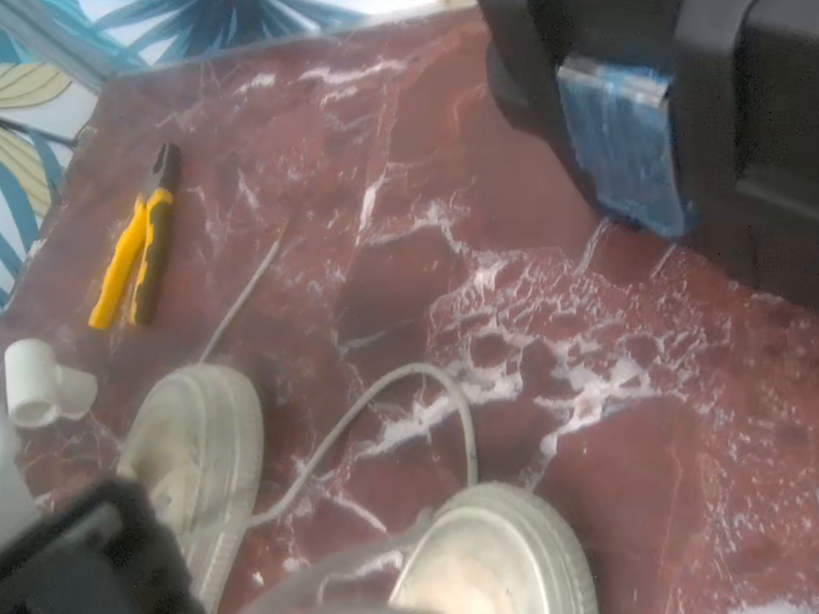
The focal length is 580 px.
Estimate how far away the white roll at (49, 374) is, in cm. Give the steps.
True size ≈ 6.0 cm
Edges: (47, 344), (53, 421)
Size in the image = sqrt((53 - 47)^2 + (421 - 344)^2) = 77 px
Distance from the camera = focal length * true size / size in the image = 580 * 6.0 / 77 = 45.2 cm
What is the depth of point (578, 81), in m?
0.201
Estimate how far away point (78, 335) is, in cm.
54.4
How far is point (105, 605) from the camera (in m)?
0.157
